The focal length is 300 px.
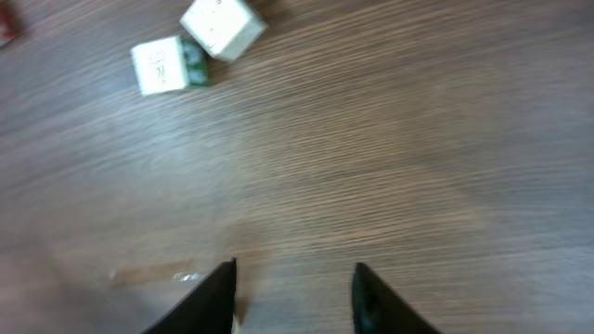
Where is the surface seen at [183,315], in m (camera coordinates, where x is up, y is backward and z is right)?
(-0.030, -0.061, -0.023)

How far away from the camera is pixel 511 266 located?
19.9 centimetres

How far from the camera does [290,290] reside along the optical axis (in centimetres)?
23.6

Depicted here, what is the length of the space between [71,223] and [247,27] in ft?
0.761

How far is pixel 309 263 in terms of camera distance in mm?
227

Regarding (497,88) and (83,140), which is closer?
(497,88)

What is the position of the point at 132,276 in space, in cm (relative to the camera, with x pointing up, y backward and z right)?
(-9.8, -26.4, -14.3)

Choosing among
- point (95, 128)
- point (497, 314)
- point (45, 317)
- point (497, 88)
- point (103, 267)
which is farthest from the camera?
point (45, 317)

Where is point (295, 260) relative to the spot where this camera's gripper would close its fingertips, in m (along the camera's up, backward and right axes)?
(-0.037, -0.134, 0.001)

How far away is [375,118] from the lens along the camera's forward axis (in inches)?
7.61

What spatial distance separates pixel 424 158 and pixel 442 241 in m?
0.060

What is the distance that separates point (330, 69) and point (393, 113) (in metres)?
0.049

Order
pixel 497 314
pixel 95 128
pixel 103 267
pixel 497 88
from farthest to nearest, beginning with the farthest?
1. pixel 103 267
2. pixel 95 128
3. pixel 497 314
4. pixel 497 88

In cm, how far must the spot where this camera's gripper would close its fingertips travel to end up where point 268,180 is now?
12.6

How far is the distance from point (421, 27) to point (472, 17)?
0.028m

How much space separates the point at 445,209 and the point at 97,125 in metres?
0.263

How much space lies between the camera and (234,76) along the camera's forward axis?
0.670 feet

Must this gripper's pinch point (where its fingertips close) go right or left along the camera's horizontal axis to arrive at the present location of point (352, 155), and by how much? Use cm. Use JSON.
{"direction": "right", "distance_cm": 3.9}

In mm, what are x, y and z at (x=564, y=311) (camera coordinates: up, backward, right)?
(-97, -200, 181)

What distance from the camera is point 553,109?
0.568 feet

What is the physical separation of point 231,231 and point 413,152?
5.68 inches

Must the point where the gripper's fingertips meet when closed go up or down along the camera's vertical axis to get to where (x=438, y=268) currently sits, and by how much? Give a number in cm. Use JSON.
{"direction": "down", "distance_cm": 3.7}

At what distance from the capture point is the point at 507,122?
0.588 feet

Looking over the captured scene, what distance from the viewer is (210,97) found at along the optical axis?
0.211 m

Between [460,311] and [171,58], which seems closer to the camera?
[171,58]

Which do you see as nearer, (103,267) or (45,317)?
(103,267)

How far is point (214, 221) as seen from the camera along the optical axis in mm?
234
